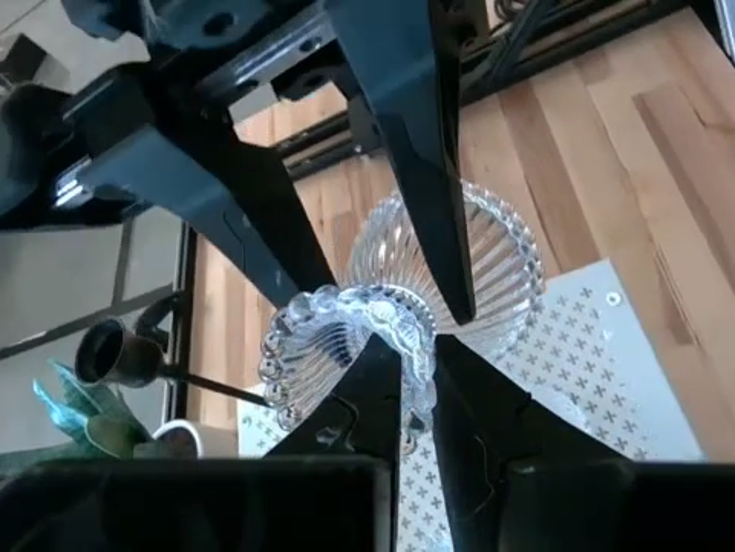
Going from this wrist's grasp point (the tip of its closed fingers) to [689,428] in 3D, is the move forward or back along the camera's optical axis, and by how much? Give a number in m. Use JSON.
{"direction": "forward", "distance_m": 0.302}

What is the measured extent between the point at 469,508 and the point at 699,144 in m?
0.58

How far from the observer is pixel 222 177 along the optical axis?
126 mm

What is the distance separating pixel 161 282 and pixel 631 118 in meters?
2.12

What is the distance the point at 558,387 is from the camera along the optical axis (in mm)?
476

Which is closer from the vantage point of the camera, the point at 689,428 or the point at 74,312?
the point at 689,428

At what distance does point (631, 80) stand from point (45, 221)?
640 millimetres

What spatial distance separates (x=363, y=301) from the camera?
117 mm

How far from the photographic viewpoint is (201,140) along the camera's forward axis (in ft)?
0.42

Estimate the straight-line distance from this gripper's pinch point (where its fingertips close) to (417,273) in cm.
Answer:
3.1

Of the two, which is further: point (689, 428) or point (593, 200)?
point (593, 200)

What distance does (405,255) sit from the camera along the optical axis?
136 mm

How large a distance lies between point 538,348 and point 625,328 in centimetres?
8.3

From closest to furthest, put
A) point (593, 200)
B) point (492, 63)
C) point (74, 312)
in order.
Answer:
point (593, 200), point (492, 63), point (74, 312)

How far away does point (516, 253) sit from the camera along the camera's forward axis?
142 millimetres

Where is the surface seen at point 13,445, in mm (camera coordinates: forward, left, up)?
(2285, 1658, -792)

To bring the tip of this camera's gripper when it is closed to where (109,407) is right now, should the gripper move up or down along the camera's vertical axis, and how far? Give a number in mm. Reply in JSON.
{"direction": "down", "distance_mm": 108}

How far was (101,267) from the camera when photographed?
2586 millimetres

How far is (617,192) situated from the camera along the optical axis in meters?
0.53

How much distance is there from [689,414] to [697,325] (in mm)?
81

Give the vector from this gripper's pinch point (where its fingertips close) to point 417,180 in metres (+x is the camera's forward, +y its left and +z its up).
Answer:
(0.005, -0.001, 0.042)

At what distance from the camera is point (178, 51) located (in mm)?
115

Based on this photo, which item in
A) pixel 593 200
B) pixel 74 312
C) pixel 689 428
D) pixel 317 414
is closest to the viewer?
pixel 317 414

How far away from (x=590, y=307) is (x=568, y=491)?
496 millimetres

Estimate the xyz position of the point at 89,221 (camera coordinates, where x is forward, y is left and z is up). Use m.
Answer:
(0.147, 0.083, 0.016)

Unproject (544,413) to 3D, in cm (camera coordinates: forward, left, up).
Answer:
(7.0, -2.5, -2.0)

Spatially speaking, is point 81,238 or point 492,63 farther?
point 81,238
